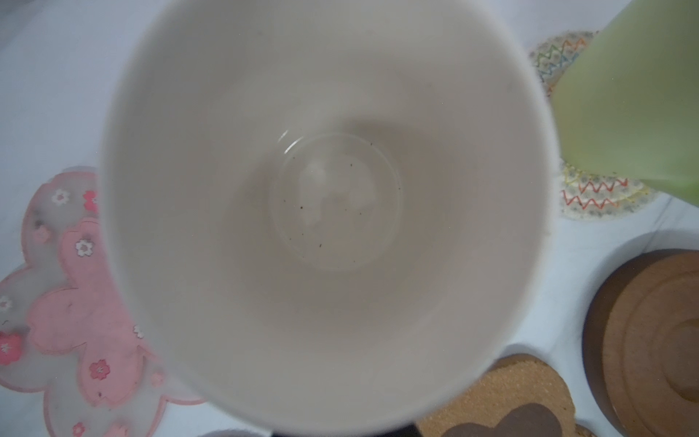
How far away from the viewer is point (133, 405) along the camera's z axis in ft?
0.454

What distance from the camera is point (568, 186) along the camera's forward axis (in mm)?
139

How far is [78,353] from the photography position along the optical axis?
0.141 metres

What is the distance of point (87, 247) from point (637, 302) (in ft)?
1.008

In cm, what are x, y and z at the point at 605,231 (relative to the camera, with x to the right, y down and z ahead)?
(15.0, 1.0, 14.2)

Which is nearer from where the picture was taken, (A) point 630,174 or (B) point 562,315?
(A) point 630,174

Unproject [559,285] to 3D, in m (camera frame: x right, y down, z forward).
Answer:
(0.122, 0.039, 0.140)

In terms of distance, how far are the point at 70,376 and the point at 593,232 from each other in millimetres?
310

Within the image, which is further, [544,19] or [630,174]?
[544,19]

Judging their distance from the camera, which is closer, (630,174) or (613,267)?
(630,174)

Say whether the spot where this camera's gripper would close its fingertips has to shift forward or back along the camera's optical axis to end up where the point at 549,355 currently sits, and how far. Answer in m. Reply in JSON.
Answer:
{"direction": "forward", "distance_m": 0.044}

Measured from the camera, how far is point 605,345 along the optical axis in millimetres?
129

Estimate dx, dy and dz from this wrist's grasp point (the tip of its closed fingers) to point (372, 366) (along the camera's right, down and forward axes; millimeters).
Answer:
(7, -15, -34)

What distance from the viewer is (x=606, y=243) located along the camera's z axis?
141mm

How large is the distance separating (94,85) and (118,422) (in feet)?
0.611

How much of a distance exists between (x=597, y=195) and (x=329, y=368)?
17.1 cm

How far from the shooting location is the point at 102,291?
142 millimetres

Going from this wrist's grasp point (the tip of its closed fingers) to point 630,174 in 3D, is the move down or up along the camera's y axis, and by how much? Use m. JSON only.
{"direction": "up", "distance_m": 0.068}

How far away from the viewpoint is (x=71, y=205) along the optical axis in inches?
5.75

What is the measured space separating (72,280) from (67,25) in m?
0.148

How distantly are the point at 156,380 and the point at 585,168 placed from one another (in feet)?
0.861

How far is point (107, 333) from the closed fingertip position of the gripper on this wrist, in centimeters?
14.5

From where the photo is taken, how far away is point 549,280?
0.140m

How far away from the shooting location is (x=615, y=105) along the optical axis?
102 mm

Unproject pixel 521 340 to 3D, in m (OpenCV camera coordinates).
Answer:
(0.099, 0.068, 0.139)
